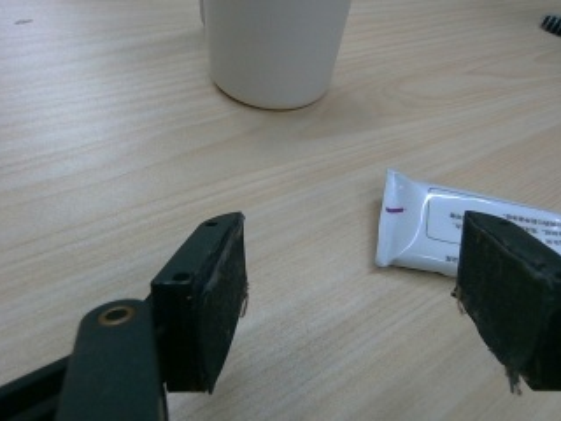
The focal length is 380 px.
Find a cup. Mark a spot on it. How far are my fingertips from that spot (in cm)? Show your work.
Where the fingertips would meet: pixel (354, 236), depth: about 11.4 cm
Cup: pixel (272, 37), depth: about 17.1 cm
Ahead = object depth - fingertip depth = 17.1 - 11.4 = 5.7 cm
Right of the fingertips: about -3.2 cm
Down from the fingertips: about -8.5 cm
Distance = sqrt(ahead^2 + right^2 + down^2) = sqrt(5.7^2 + (-3.2)^2 + (-8.5)^2) = 10.7 cm
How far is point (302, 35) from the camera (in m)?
0.17
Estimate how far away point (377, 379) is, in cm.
12.1
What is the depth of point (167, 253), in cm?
13.7
